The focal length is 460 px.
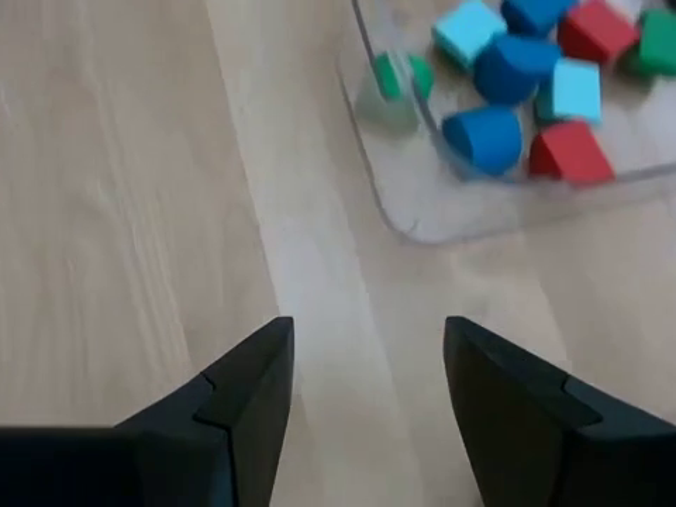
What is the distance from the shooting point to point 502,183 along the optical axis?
263 mm

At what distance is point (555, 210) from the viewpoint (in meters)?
0.262

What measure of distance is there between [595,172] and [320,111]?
0.152 meters

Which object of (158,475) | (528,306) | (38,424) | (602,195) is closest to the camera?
(158,475)

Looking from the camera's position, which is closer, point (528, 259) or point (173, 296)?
point (173, 296)

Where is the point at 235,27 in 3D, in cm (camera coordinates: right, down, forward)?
(-6.1, -13.5, 27.2)

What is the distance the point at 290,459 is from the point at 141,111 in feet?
0.653

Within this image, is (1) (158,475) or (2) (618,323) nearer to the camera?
(1) (158,475)

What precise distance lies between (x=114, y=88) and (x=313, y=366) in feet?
0.619

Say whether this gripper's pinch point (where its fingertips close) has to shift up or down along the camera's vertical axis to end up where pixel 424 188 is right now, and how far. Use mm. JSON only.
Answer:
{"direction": "up", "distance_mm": 56}

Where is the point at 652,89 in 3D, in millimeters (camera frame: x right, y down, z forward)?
(198, -104, 292)

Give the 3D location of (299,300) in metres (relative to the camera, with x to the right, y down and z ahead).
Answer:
(-0.020, 0.024, 0.232)

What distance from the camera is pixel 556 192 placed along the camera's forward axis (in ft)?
0.870

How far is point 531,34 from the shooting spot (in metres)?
0.272

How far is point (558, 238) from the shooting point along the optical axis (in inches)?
10.14

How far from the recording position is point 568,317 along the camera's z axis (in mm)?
246

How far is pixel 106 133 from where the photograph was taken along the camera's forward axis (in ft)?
0.802

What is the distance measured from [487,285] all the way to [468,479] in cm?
9.7

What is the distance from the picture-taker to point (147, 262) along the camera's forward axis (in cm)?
22.9

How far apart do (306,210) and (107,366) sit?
125 mm

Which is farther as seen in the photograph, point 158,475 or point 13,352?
point 13,352

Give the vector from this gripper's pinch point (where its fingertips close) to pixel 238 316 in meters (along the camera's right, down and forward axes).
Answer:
(-0.058, 0.012, 0.117)

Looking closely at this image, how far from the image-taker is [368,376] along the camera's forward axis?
22.6 centimetres

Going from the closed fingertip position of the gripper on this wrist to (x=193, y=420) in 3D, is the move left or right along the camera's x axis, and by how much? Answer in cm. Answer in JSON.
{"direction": "left", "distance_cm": 2.7}

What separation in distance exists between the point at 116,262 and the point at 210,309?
53 millimetres

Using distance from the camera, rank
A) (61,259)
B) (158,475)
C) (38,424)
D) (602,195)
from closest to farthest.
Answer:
(158,475), (38,424), (61,259), (602,195)

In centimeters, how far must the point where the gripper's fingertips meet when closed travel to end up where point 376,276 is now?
13.2
